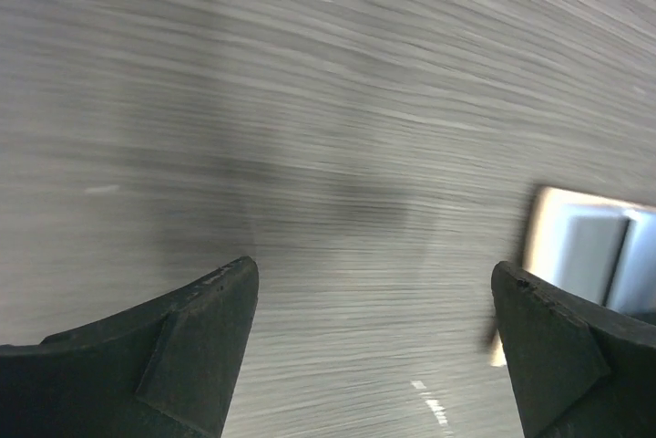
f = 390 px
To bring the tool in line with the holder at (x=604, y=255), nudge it right.
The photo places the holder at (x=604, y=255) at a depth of 23.7 centimeters.
